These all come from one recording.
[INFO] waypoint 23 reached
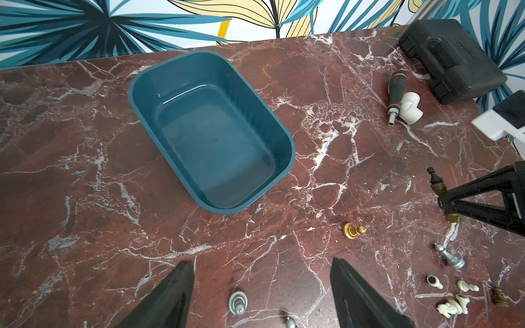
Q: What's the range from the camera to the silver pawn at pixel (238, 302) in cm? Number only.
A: 24.5
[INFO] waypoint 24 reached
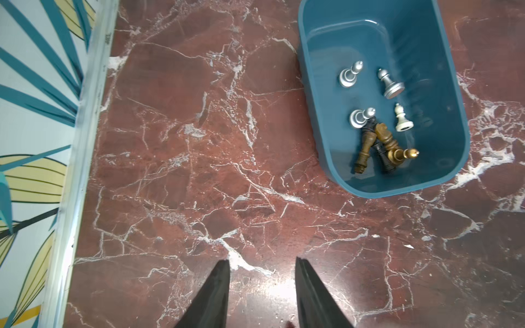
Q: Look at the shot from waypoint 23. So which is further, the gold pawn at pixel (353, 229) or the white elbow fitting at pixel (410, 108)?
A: white elbow fitting
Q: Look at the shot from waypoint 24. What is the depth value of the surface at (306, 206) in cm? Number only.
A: 26.4
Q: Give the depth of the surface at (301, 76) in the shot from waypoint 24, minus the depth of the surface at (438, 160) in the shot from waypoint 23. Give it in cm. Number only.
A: -16.1
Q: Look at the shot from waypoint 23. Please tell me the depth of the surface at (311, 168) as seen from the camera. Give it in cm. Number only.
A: 34.7
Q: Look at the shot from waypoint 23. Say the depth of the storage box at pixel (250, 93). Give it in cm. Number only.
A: 30.4
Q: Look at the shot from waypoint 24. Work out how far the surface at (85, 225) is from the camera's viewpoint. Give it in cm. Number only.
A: 25.8
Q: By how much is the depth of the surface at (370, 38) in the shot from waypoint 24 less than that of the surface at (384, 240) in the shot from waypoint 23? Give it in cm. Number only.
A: 5.2
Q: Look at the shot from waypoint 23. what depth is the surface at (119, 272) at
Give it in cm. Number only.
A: 23.6
